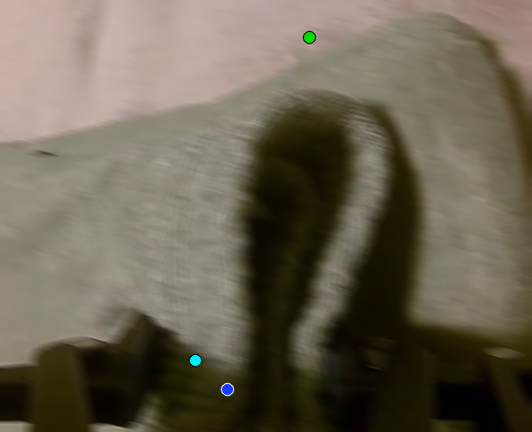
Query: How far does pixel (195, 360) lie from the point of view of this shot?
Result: 12 centimetres
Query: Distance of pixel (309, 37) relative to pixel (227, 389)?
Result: 17 centimetres
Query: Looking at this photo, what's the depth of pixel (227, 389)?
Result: 11 centimetres
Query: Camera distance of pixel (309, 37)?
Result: 23 centimetres
